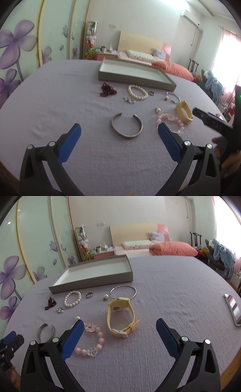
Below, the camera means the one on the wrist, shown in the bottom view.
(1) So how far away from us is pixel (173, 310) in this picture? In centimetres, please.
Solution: 18.4 centimetres.
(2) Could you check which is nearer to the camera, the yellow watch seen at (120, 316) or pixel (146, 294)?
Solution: The yellow watch seen at (120, 316).
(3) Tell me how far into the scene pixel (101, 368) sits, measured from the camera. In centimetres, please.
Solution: 11.4 centimetres.
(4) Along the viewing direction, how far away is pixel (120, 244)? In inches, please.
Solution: 78.7 inches.
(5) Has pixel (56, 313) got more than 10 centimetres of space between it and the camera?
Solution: Yes.
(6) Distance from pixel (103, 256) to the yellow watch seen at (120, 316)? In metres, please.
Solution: 1.936 metres.
